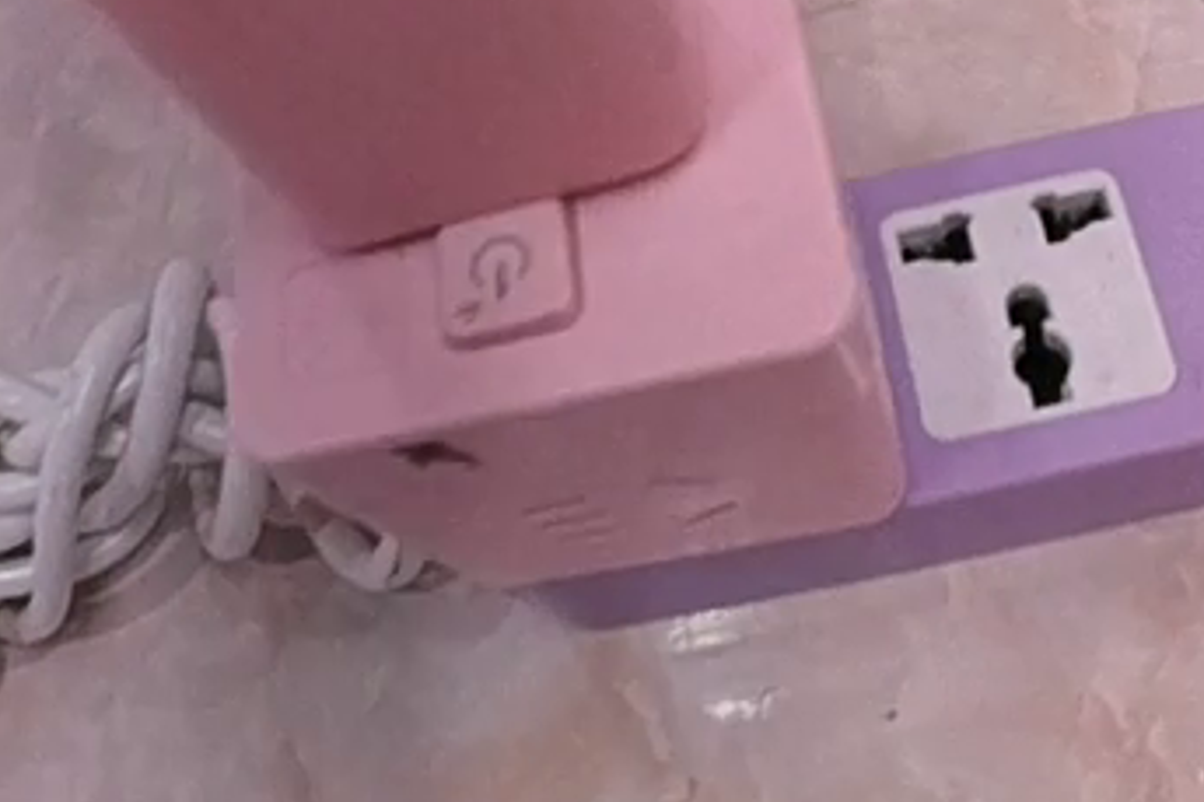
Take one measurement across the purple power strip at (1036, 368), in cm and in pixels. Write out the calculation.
Real size: about 5.5 cm
Edges: (988, 151), (1073, 534)
Size in pixels = sqrt((1073 - 988)^2 + (534 - 151)^2) = 392 px
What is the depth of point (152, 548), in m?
0.222
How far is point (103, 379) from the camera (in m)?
0.190
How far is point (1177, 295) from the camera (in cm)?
14.9
